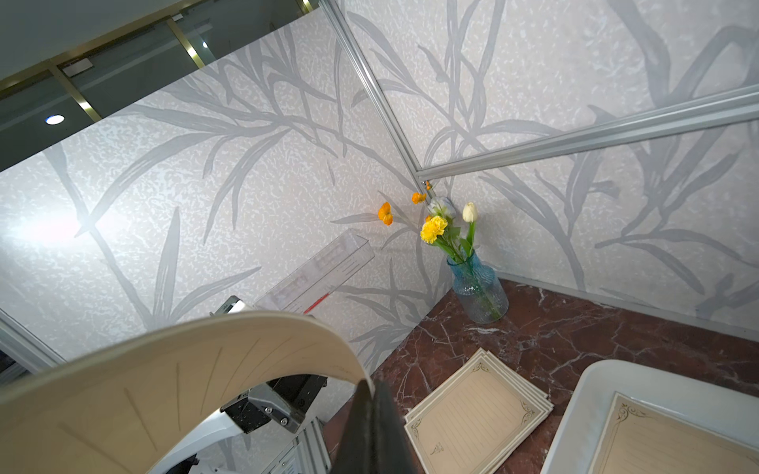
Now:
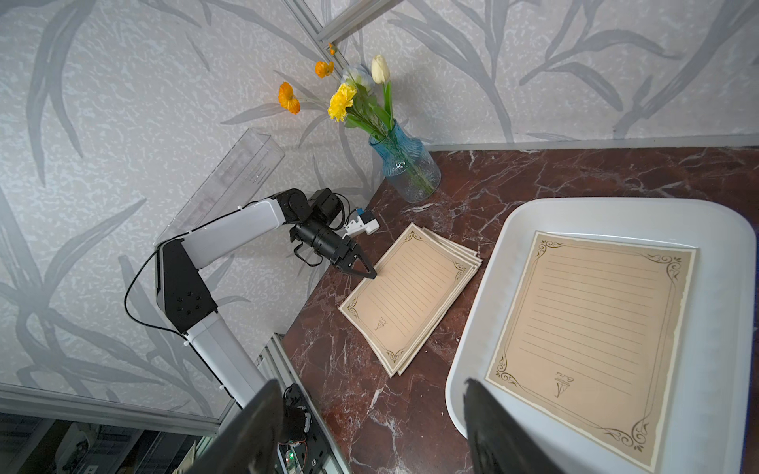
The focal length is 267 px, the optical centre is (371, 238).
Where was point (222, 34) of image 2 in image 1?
[350, 163]
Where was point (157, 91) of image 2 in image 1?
[297, 194]
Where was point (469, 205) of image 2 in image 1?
[538, 342]
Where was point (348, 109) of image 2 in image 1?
[438, 236]
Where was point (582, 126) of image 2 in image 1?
[660, 297]
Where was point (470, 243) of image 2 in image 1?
[539, 383]
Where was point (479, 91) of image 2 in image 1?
[554, 242]
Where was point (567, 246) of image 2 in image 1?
[653, 419]
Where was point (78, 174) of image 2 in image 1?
[226, 240]
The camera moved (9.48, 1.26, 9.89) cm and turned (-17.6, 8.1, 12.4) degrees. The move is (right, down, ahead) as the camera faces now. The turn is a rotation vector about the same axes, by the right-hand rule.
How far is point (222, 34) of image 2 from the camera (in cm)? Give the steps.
In image 1: (350, 163)
Lens distortion: small, but non-square pixels can throw off triangulation
Depth ≈ 61.1 cm
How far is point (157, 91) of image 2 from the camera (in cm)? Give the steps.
In image 1: (297, 194)
Lens distortion: small, but non-square pixels can throw off triangulation
Depth ≈ 57.2 cm
